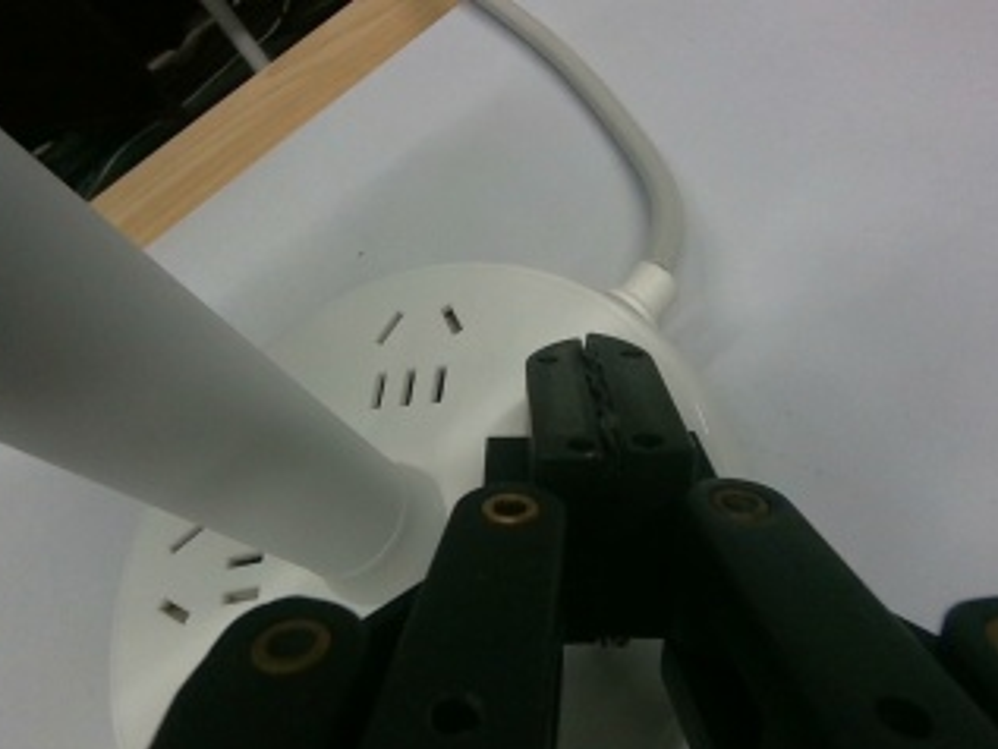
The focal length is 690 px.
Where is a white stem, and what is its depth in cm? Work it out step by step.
Position in the image: (86, 360)
Edges: (8, 446), (159, 264)
Apparent size = sqrt((159 - 8)^2 + (446 - 264)^2) = 236 px
Actual size: about 2.2 cm
Distance = focal length * actual size / apparent size = 690 * 2.2 / 236 = 6.4 cm
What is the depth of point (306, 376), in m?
0.141
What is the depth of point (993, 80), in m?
0.153
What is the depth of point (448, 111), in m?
0.218
